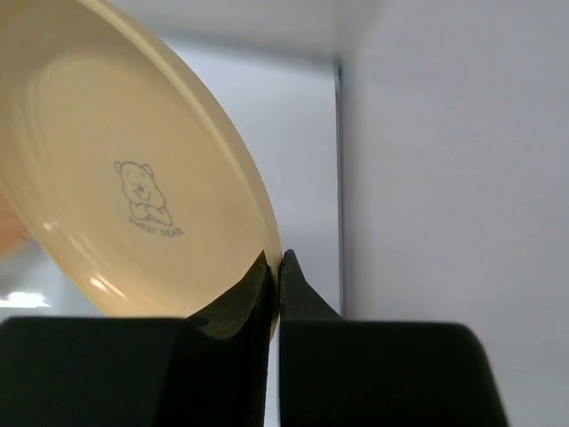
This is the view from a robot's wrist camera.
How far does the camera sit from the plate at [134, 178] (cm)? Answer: 16.8
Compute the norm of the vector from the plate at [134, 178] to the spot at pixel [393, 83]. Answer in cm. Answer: 43.8
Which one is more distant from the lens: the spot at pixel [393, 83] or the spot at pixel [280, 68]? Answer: spot at pixel [280, 68]
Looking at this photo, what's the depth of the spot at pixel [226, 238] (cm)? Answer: 15.9
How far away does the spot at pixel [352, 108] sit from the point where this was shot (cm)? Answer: 64.1
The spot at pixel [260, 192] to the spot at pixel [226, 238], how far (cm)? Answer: 3.8
